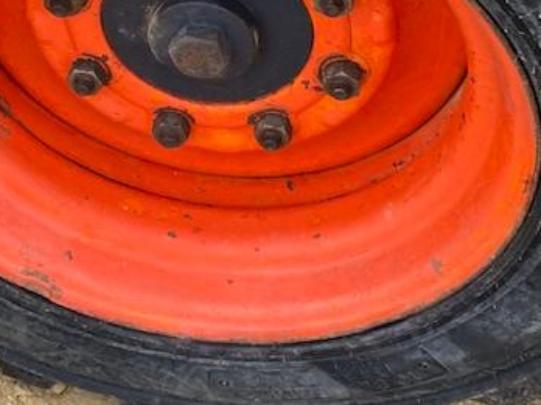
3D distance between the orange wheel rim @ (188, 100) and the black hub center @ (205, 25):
10.6 centimetres.
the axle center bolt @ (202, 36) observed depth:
116.5 centimetres.
